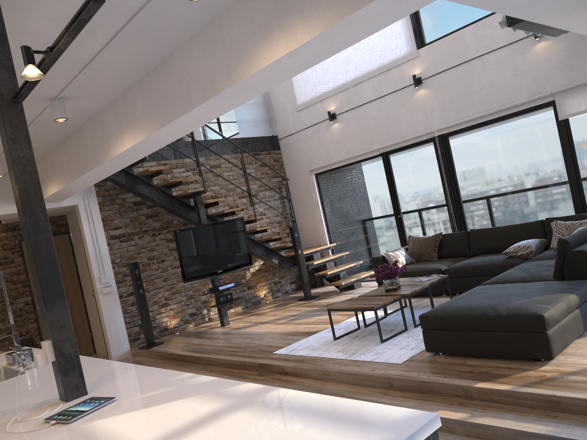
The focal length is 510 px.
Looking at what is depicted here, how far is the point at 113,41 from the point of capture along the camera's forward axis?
10.5 feet

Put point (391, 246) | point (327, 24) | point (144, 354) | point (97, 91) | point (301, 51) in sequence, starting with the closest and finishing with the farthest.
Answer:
point (327, 24)
point (301, 51)
point (97, 91)
point (144, 354)
point (391, 246)

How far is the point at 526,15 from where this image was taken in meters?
2.52

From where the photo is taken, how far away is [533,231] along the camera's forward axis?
19.7 ft

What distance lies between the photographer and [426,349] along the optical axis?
410cm

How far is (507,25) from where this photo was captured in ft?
13.6

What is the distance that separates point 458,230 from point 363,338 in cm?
298

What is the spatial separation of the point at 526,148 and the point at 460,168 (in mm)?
944

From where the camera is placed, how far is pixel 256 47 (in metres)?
3.00

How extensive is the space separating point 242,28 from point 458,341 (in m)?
2.71

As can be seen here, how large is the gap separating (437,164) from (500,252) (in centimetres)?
173

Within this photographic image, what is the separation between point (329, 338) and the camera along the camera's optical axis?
5.36m

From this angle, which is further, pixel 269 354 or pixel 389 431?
pixel 269 354

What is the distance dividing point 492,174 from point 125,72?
4988 millimetres

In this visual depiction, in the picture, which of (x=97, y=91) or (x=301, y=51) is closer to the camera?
(x=301, y=51)

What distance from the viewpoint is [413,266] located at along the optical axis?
667 cm

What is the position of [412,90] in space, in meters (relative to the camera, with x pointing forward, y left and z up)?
(7.42, -1.74, 2.01)

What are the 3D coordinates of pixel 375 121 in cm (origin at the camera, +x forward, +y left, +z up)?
(798, -129, 167)

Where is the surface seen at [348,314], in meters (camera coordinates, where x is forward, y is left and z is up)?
(6.36, -0.69, -1.09)

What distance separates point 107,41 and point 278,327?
4.24 metres

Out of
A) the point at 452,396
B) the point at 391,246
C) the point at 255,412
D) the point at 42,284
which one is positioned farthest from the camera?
the point at 391,246

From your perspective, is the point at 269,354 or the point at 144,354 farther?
the point at 144,354

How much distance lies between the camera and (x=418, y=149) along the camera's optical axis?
7614 mm
